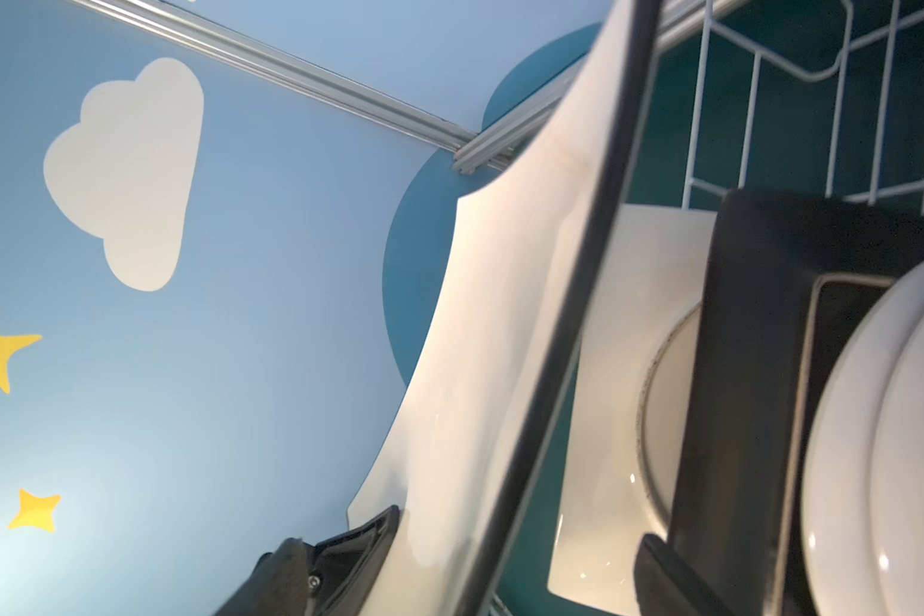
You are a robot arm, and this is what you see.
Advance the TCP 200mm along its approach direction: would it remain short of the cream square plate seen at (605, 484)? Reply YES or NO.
NO.
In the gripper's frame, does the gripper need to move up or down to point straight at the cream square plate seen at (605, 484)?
Move the gripper down.
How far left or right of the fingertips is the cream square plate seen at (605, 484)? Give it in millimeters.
Probably 81mm right.
